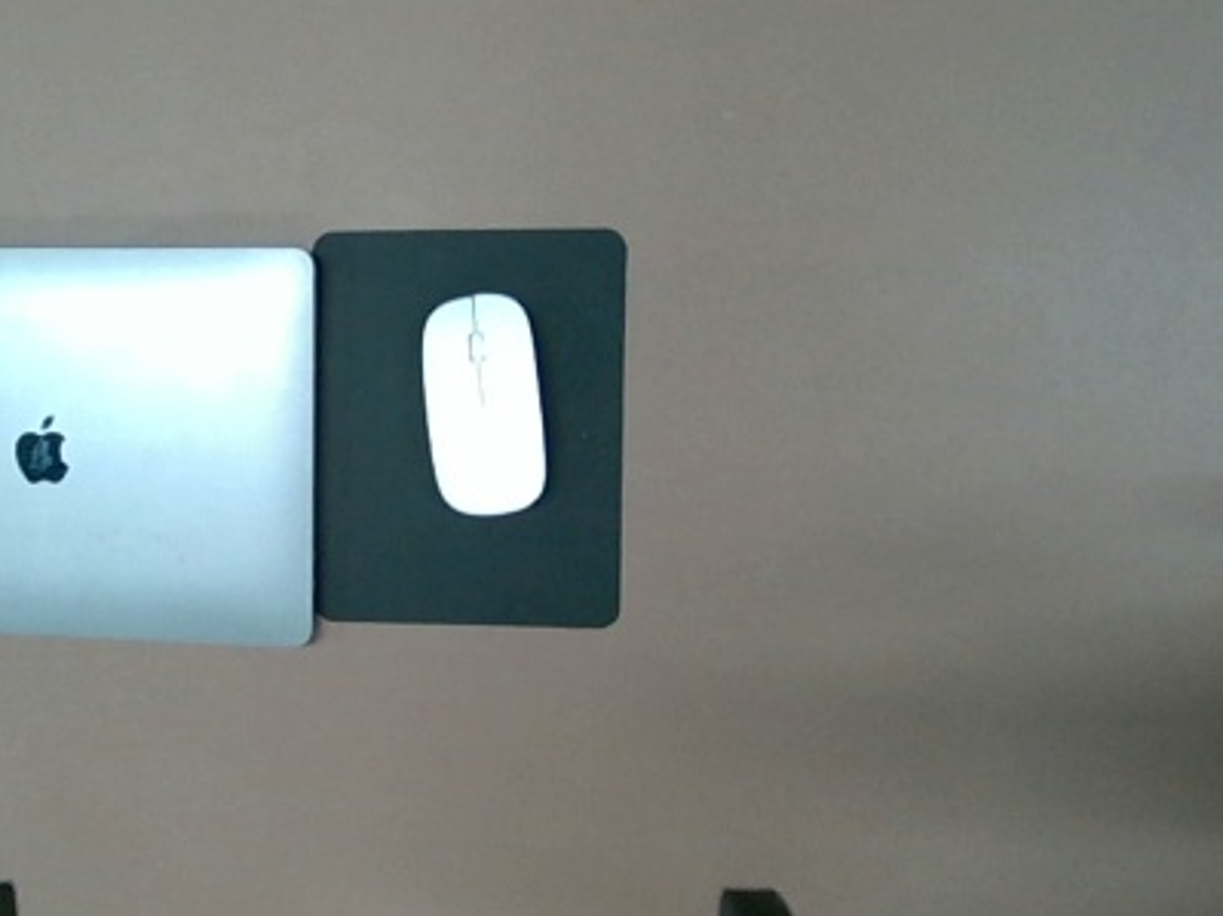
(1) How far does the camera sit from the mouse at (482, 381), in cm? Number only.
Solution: 60.4
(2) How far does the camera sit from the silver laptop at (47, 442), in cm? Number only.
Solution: 64.7
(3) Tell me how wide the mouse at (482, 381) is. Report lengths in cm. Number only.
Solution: 5.8
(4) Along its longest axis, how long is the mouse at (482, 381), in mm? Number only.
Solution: 114
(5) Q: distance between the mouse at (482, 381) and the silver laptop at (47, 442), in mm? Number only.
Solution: 241
